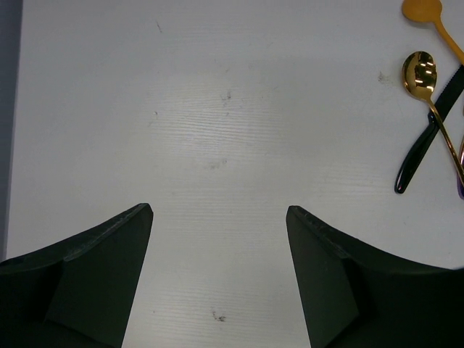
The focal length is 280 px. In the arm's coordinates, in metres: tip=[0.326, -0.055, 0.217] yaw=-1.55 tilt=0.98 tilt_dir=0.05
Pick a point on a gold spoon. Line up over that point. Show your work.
Gold spoon: at (421, 69)
Where the gripper would land: (231, 209)
Gap right in the image ≈ 0.221 m
Gap up in the image ≈ 0.160 m
Image right, in the arm's axes = (cos(yaw), sin(yaw)) = (cos(-1.55), sin(-1.55)) = (0.021, -1.000)
Image up, in the arm's axes = (-sin(yaw), cos(yaw)) = (1.000, 0.021)
Move = gap right * image right + gap up * image up = 0.221 * (0.021, -1.000) + 0.160 * (1.000, 0.021) = (0.165, -0.218) m
Target = tip + move = (0.326, -0.055) + (0.165, -0.218) = (0.491, -0.273) m
Distance to move = sqrt(0.165^2 + (-0.218)^2) = 0.273 m
Lined up before moving (within 0.02 m)? 0.273 >= 0.02, so no
